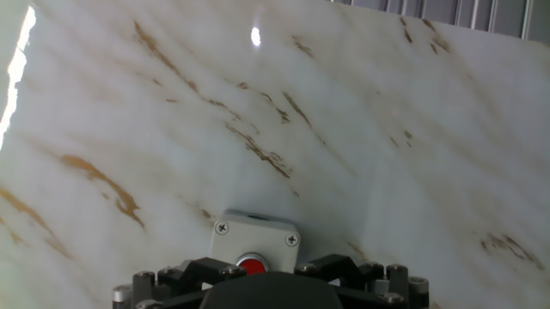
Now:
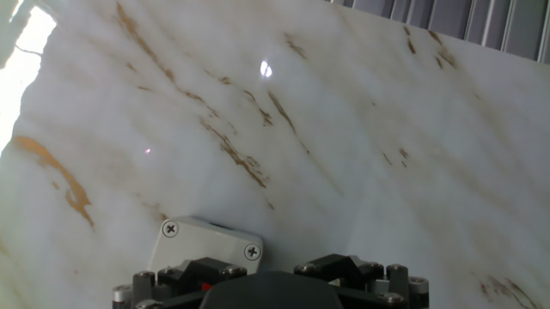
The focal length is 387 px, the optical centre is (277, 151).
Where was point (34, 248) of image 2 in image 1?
[95, 252]
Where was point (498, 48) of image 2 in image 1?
[486, 29]
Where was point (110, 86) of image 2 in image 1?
[140, 101]
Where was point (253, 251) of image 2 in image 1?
[292, 238]
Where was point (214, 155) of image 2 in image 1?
[241, 154]
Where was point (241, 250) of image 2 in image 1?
[283, 239]
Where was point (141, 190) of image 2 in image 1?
[181, 192]
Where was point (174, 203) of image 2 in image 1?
[211, 200]
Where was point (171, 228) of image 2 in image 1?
[222, 227]
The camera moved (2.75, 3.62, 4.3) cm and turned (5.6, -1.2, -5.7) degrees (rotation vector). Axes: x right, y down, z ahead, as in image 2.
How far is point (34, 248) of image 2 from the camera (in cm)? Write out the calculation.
In image 1: (95, 252)
Lens distortion: small
With the camera's turn undone = (95, 252) rotated by (-5.6, 1.2, 5.7) degrees = (89, 273)
Parallax in x = 89 - 34 = 55 px
Pixels from centre = 89 - 277 = -188 px
Depth = (focal length * move right - pixels from centre * move ahead) / parallax = (387 * 2.75 - (-188) * 4.3) / 55 = (1064.25 - (-808.4)) / 55 = 1872.65 / 55 = 34.0 cm
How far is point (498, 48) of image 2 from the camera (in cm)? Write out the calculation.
In image 1: (486, 29)
Lens distortion: small
With the camera's turn undone = (486, 29) rotated by (-5.6, 1.2, 5.7) degrees = (501, 90)
Parallax in y = 90 - 48 = 42 px
Pixels from centre = 90 - 151 = -61 px
Depth = (focal length * move down - pixels from centre * move ahead) / parallax = (387 * 3.62 - (-61) * 4.3) / 42 = (1400.94 - (-262.3)) / 42 = 1663.24 / 42 = 39.6 cm
